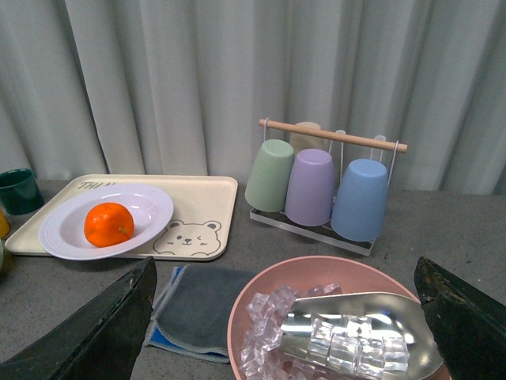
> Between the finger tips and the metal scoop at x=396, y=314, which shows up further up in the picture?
the finger tips
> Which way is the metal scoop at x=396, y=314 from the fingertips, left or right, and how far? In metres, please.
right: 0.130 meters
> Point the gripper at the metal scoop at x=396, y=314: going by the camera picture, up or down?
down
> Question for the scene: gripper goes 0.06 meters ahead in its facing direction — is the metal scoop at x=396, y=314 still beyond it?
yes
